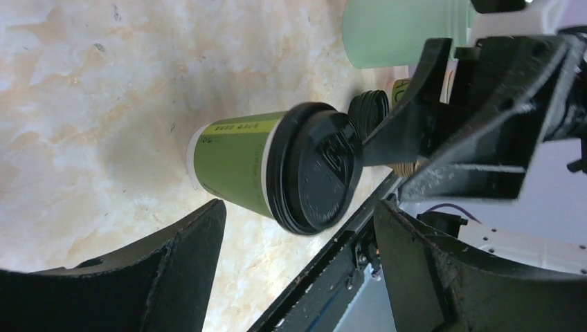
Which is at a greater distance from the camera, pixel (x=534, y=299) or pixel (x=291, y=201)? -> Pixel (x=291, y=201).
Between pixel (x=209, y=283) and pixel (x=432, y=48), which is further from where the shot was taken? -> Pixel (x=432, y=48).
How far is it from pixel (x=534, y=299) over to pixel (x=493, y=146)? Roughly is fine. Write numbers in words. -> Seventeen centimetres.
